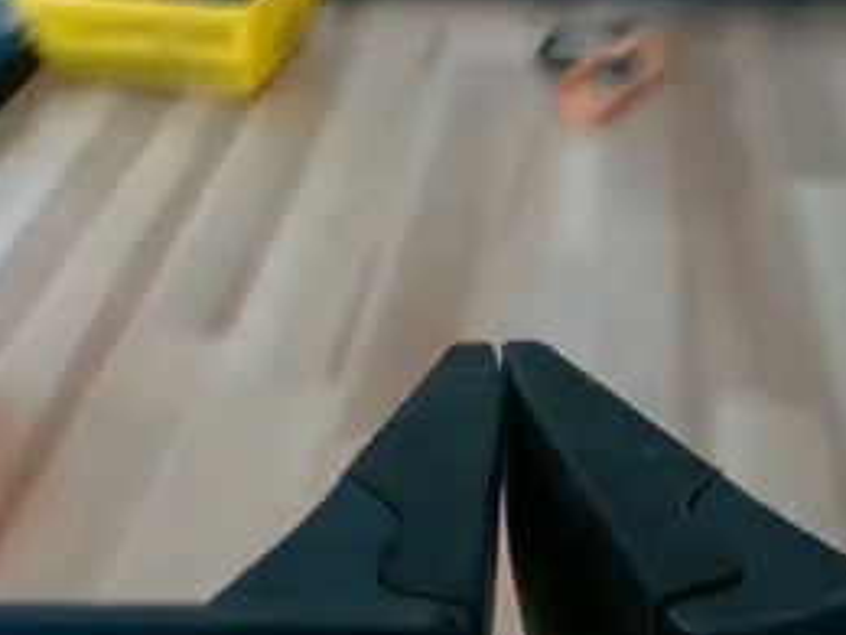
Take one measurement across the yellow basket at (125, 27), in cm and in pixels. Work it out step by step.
True size ≈ 15.9 cm
Opposite edges: (10, 1), (306, 16)
Apparent size = sqrt((306 - 10)^2 + (16 - 1)^2) = 296 px
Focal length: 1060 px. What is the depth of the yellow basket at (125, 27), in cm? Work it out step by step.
Distance from the camera = focal length * true size / apparent size = 1060 * 15.9 / 296 = 56.9 cm
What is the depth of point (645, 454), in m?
0.08
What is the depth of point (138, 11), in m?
0.55
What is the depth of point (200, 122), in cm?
54.7
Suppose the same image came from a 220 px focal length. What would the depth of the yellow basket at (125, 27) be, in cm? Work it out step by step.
Distance from the camera = focal length * true size / apparent size = 220 * 15.9 / 296 = 11.8 cm
